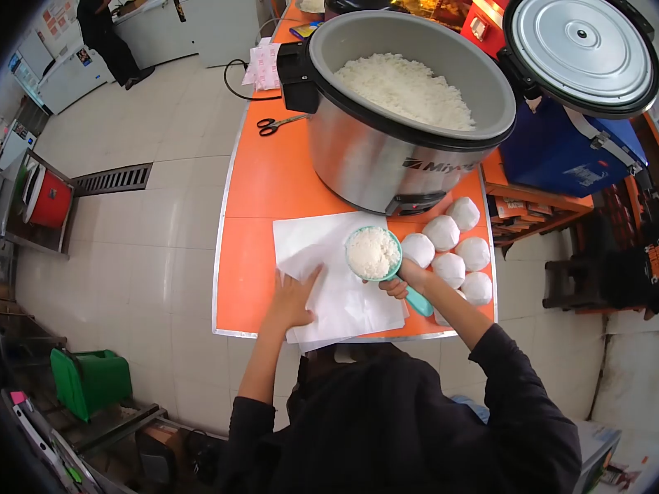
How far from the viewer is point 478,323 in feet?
1.092

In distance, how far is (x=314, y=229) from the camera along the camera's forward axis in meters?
0.555

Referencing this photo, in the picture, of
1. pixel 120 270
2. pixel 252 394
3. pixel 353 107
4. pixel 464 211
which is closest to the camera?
pixel 353 107

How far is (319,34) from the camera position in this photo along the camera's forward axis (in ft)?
0.955

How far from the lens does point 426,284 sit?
41.1cm

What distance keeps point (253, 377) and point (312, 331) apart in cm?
17.6

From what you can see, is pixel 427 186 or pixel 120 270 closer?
pixel 427 186

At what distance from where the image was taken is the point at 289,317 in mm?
428

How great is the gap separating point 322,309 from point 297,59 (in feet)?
1.526

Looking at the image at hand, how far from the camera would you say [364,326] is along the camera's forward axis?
50.5 cm

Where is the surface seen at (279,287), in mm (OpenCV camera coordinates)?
(-98, 78, 481)

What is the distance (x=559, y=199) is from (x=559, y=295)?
1.259 meters

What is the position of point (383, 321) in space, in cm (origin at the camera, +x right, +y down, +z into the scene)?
(11.2, 15.8, 50.8)

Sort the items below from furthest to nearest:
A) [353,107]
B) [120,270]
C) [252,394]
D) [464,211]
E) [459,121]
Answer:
[120,270] > [464,211] > [459,121] > [252,394] > [353,107]

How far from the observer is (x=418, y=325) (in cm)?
50.7

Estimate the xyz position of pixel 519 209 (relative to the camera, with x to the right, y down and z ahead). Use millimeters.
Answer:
(720, -141, 752)

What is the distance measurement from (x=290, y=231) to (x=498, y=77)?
1.782 feet

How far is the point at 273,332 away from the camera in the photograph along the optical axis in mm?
401

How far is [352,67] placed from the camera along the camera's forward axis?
43.7cm

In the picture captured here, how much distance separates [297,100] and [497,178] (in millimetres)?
622

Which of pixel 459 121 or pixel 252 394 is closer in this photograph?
pixel 252 394

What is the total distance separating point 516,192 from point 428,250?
0.440 meters

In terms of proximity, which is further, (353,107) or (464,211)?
(464,211)
